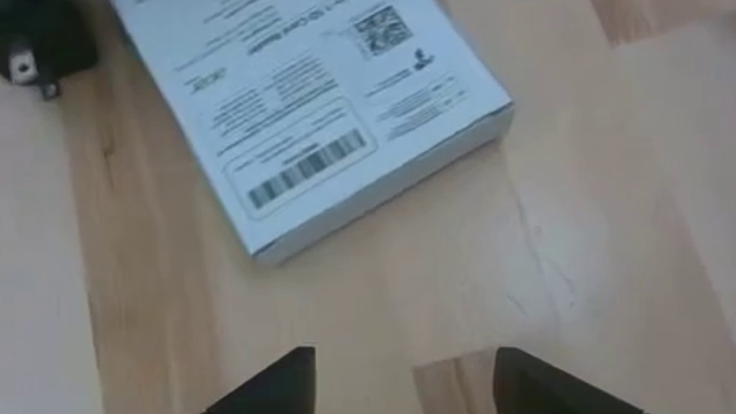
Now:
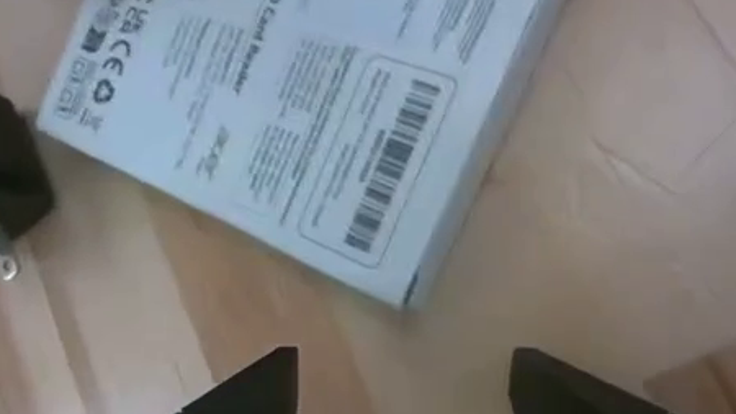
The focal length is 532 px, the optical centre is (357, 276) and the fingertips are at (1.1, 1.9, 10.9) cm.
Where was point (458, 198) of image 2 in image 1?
[332, 216]
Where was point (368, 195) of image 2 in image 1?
[281, 176]
